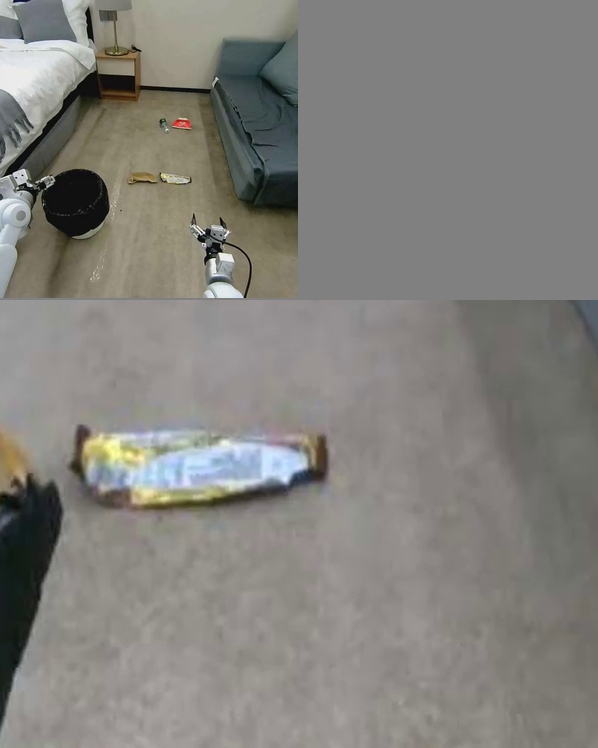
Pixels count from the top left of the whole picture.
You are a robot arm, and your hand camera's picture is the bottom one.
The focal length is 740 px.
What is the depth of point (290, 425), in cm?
63.4
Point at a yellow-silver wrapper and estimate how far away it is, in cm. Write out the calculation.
Pixel: (199, 466)
Endpoints: (73, 467), (326, 470)
Span in the image = sqrt((326 - 73)^2 + (470 - 467)^2) = 253 px
Real span ≈ 20.0 cm
Distance = focal length * real span / span in the image = 740 * 20.0 / 253 = 58.5 cm
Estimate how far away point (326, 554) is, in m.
0.526
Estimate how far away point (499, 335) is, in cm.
71.9
